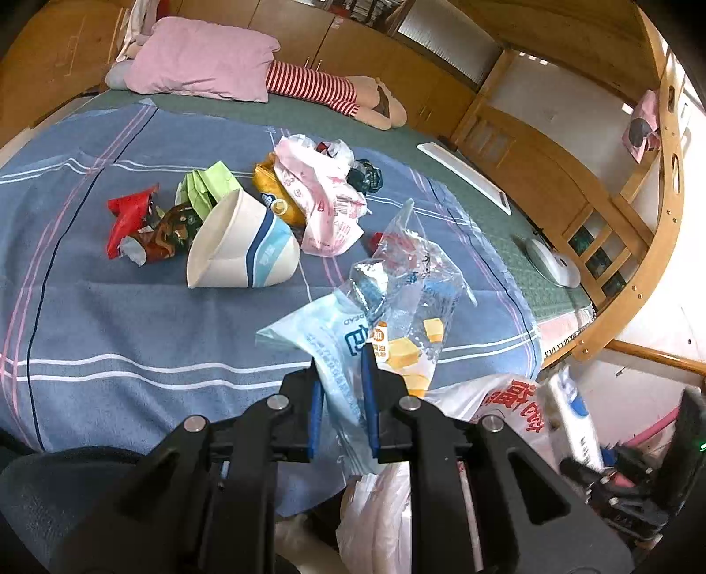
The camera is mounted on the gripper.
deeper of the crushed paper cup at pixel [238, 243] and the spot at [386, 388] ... crushed paper cup at pixel [238, 243]
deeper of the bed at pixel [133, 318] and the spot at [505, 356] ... spot at [505, 356]
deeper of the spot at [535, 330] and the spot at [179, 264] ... spot at [535, 330]
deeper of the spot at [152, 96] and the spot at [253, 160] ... spot at [152, 96]
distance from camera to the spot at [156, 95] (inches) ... 20.0
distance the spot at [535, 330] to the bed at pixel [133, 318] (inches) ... 23.9
